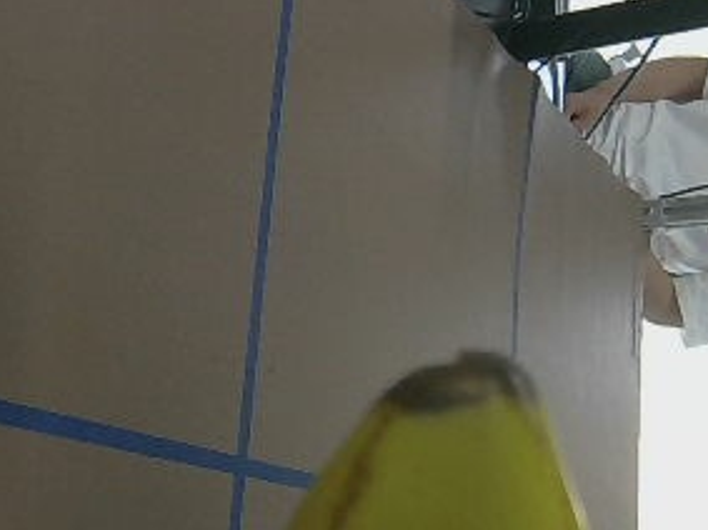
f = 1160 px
**depth of point <13, 526>
[millimeters] A rough figure will do.**
467 millimeters

**Check which of point <539, 273> and point <123, 233> is farther from the camera.**
Point <539, 273>

**From the camera, how far is point <646, 31>? [millimeters] A rough figure will do.**
1148 millimeters

**Which has the lower depth value, point <576, 303> or point <491, 78>?**
Point <491, 78>

**Distance between point <646, 31> and point <26, 371> please
[millimeters] A rough figure will do.**
831 millimeters

**How distant is point <576, 303> from point <13, 526>? [millimeters] A rough figure will do.**
752 millimeters

